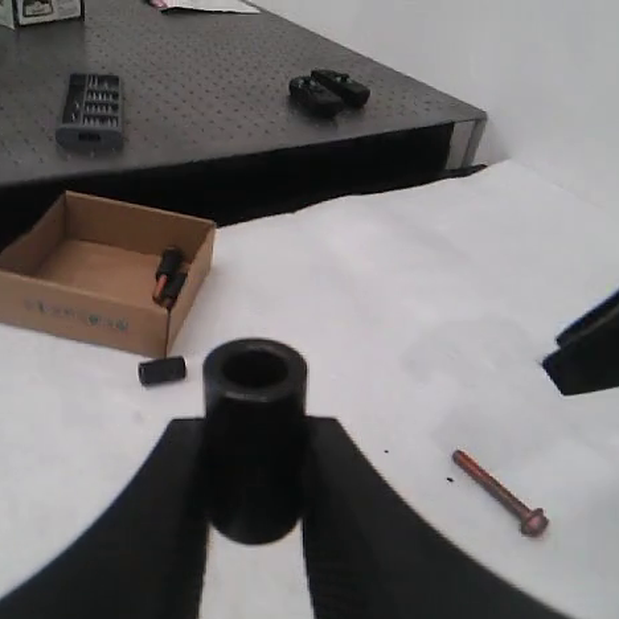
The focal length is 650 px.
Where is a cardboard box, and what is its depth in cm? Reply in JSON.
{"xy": [106, 258], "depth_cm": 59.5}
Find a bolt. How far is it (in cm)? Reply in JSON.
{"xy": [532, 519], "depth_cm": 39.9}
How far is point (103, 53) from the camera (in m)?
0.901
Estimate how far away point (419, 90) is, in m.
0.935
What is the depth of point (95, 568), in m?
0.072
